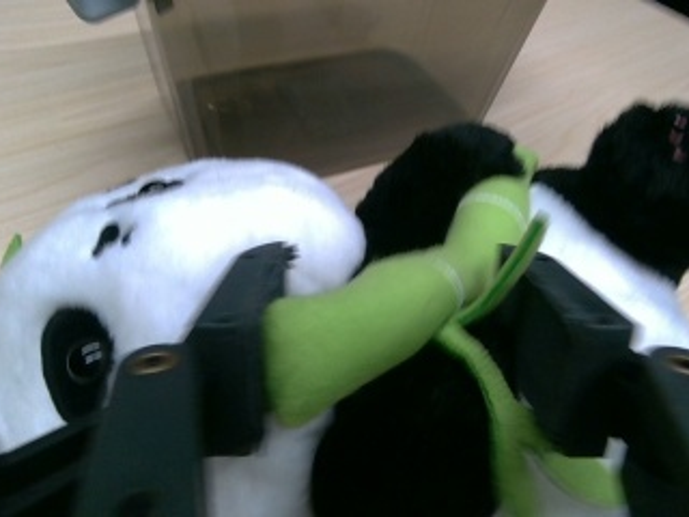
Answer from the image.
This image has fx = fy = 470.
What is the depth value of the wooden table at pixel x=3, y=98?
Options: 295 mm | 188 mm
295 mm
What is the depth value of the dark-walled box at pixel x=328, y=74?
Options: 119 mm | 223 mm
223 mm
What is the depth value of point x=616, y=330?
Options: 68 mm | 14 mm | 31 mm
68 mm
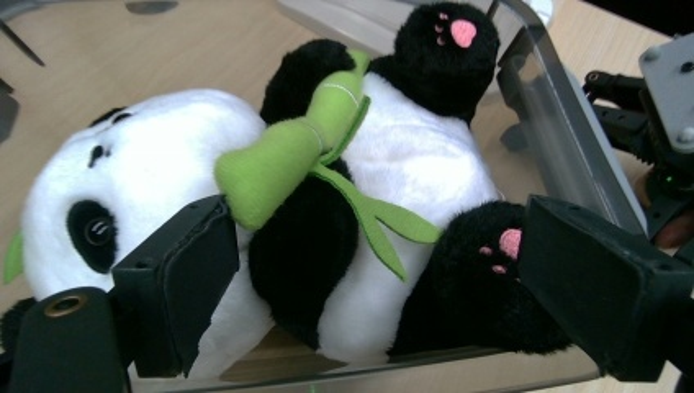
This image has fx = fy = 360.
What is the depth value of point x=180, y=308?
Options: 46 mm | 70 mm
70 mm
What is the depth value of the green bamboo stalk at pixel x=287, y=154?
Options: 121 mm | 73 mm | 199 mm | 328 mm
121 mm
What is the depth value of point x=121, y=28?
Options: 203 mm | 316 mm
316 mm
